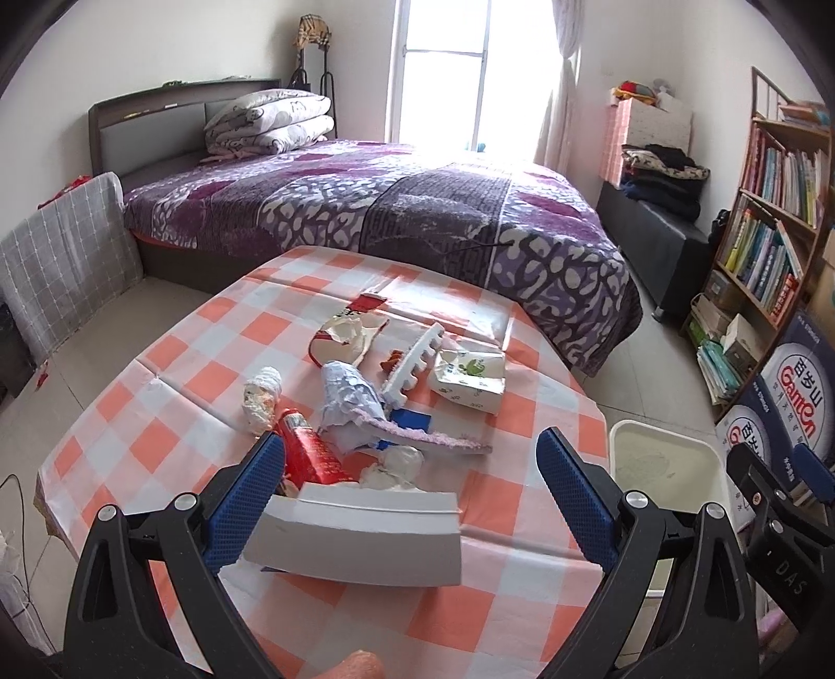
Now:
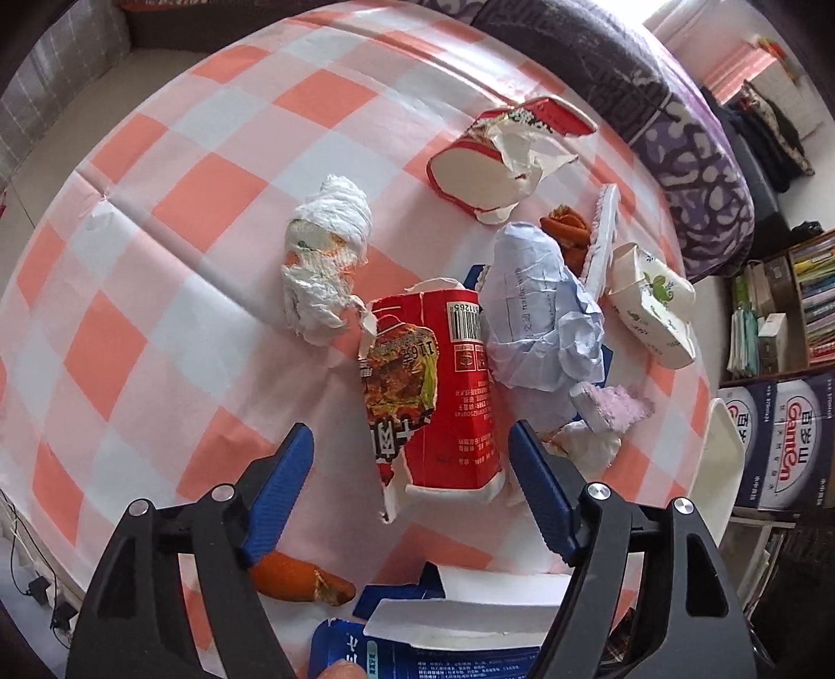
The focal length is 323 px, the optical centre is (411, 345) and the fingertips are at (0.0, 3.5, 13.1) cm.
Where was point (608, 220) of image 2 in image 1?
[416, 346]
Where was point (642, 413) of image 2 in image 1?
[466, 443]
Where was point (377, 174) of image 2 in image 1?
[289, 364]
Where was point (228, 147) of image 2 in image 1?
[220, 357]
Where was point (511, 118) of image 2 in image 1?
[337, 316]
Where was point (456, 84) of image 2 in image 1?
[333, 303]
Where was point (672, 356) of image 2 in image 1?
[487, 402]
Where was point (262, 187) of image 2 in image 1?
[237, 376]
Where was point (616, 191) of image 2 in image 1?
[436, 326]
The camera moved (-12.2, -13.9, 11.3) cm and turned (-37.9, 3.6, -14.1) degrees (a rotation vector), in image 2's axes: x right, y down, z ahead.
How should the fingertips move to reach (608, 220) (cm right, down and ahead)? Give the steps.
In image 1: (416, 346)
Lens distortion: too large to triangulate
Depth ≈ 17.7 cm
Right of the camera ≈ 13.4 cm
Down from the camera ≈ -8.5 cm
From the fingertips = (right, down, depth) - fingertips = (13.4, -8.5, 17.7) - (0.0, 3.5, 13.1) = (13.4, -12.0, 4.6) cm
Between the fingers? no
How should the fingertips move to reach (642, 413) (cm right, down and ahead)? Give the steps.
In image 1: (466, 443)
Lens distortion: too large to triangulate
Depth ≈ 17.4 cm
Right of the camera ≈ 15.7 cm
Down from the camera ≈ 4.6 cm
From the fingertips = (right, down, depth) - fingertips = (15.7, 4.6, 17.4) - (0.0, 3.5, 13.1) = (15.7, 1.1, 4.3) cm
Between the fingers? no
